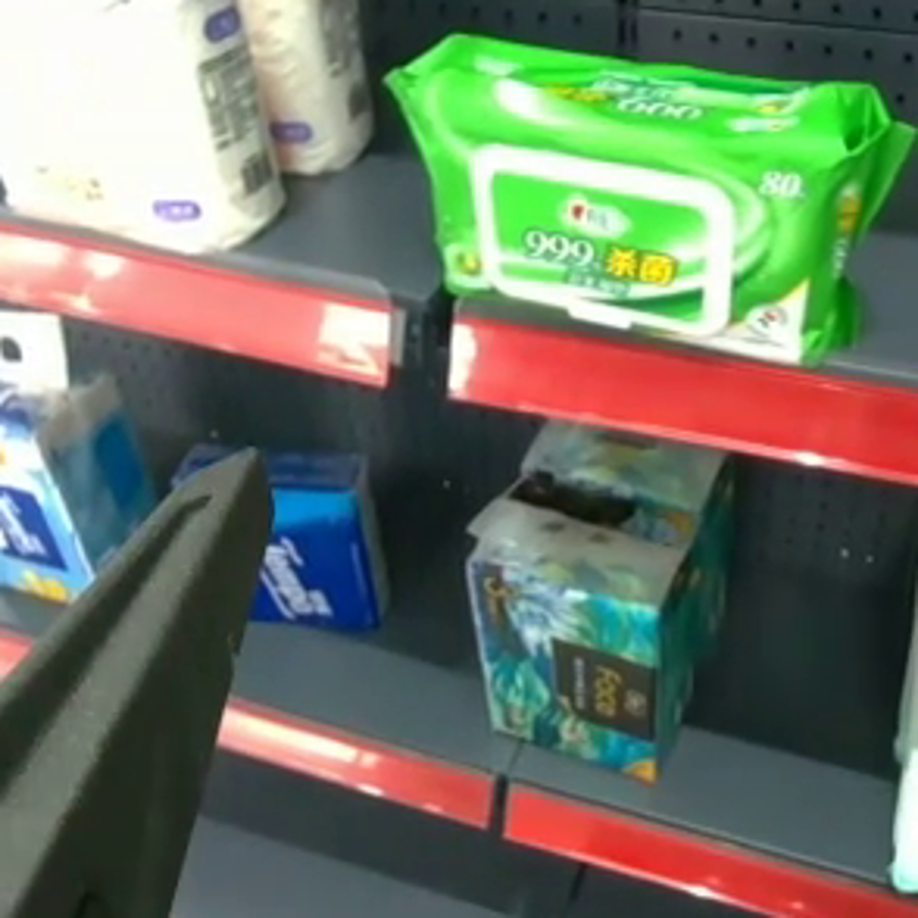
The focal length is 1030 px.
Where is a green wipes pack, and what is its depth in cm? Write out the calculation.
Pixel: (641, 195)
Edge pixels: (430, 175), (864, 227)
Size in the image = √((864 − 430)² + (227 − 175)²) = 437 px
Real size ≈ 20.0 cm
Distance from the camera = focal length × real size ÷ size in the image = 1030 × 20.0 ÷ 437 = 47.1 cm
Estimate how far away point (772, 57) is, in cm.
67.8
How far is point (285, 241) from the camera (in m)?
0.577
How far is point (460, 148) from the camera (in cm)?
46.2
